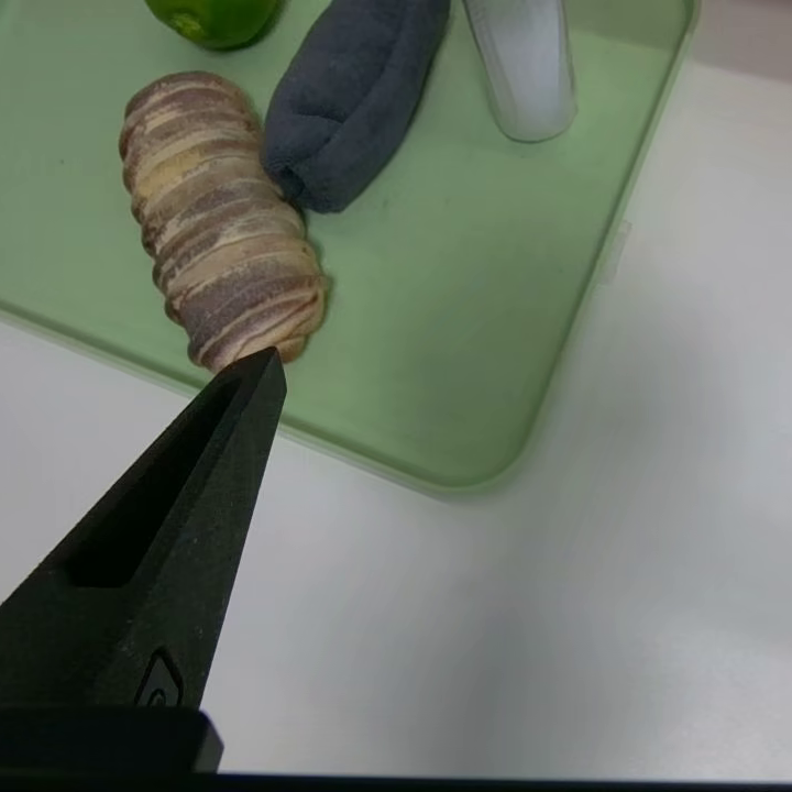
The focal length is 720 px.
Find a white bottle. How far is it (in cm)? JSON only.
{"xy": [527, 51], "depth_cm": 27.0}
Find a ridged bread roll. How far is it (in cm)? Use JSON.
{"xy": [239, 278], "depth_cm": 29.3}
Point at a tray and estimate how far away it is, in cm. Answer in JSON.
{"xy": [464, 249], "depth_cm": 32.4}
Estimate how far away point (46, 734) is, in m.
0.055
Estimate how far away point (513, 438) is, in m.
0.301
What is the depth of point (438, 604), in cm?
29.2
